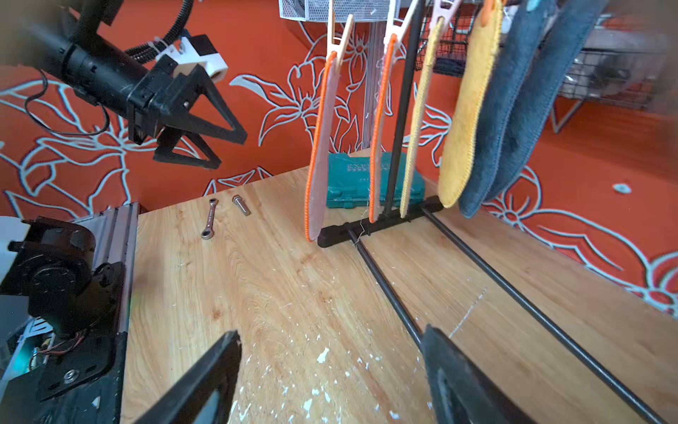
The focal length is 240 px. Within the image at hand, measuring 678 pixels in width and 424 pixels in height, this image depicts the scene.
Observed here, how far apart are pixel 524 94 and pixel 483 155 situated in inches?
2.41

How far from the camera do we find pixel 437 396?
8.8cm

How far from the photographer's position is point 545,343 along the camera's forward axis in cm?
33.1

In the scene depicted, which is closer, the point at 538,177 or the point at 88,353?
the point at 88,353

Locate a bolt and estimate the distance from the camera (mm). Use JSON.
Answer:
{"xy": [240, 205], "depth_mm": 568}

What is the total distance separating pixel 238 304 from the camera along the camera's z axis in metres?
0.377

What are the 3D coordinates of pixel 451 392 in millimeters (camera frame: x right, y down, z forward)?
(41, 58, 80)

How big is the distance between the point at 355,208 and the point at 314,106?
0.350 meters

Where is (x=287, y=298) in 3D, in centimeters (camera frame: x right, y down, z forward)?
(-7.3, 13.9, 38.6)

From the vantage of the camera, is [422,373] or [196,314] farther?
[196,314]

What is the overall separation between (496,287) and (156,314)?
0.550m

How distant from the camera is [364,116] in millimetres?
844

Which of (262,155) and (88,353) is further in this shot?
(262,155)

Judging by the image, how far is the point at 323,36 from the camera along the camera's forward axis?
2.129ft

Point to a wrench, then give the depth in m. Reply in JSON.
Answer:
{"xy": [209, 223], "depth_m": 0.526}

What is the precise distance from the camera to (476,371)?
0.070m

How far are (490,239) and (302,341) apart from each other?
0.421m

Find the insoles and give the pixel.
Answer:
[322, 147]

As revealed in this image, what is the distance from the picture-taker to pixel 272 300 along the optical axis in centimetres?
38.3

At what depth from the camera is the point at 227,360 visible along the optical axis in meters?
0.085
